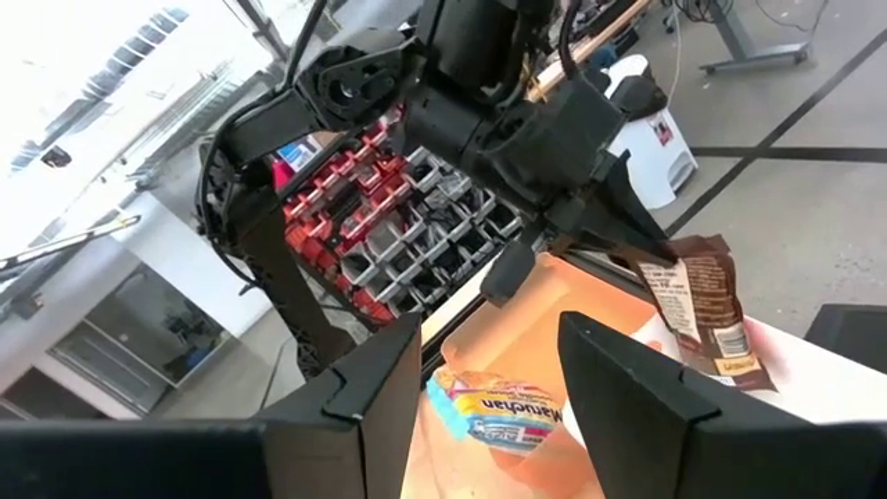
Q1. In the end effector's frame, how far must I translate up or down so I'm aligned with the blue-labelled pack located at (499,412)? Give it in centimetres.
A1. It's 19.3 cm down.

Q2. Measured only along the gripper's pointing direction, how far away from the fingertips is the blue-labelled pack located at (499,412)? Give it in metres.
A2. Approx. 0.197 m.

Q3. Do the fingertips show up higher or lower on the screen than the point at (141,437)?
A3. In the 2D image, the fingertips appear higher than the point at (141,437).

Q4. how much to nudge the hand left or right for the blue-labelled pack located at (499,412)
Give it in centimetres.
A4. Probably 3.3 cm to the right.

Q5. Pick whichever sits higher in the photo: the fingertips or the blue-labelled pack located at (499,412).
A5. The fingertips are higher in the photo.

